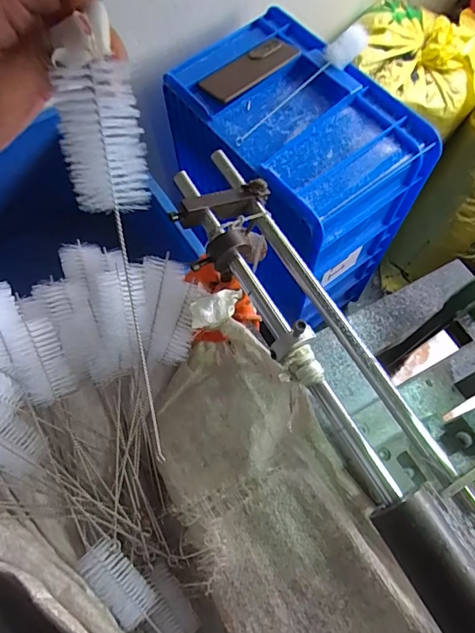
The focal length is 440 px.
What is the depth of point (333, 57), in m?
0.686
